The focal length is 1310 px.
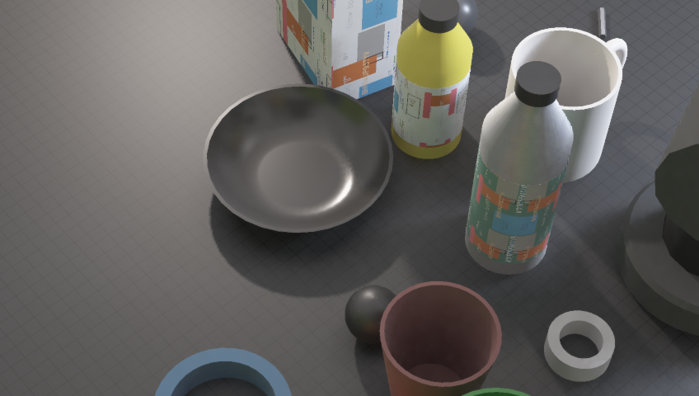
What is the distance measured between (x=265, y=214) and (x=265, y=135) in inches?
3.17

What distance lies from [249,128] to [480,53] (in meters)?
0.221

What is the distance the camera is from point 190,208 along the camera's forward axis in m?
1.038

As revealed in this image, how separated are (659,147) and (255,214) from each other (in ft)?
1.119

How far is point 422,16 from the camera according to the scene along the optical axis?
0.970m

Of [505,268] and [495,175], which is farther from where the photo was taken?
[505,268]

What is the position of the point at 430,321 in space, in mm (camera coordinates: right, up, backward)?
(57, -87, -919)

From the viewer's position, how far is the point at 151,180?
105.4 centimetres

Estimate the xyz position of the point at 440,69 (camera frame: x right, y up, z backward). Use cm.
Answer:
(6.9, 9.7, -98.9)

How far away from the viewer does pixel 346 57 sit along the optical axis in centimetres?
105.9

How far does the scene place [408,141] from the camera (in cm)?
106.2

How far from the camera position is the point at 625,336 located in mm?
975

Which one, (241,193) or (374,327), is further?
(241,193)

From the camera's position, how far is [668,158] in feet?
2.838

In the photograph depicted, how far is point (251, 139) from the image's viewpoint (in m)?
1.071

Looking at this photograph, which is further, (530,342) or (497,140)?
(530,342)

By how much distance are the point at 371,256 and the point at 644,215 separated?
211mm
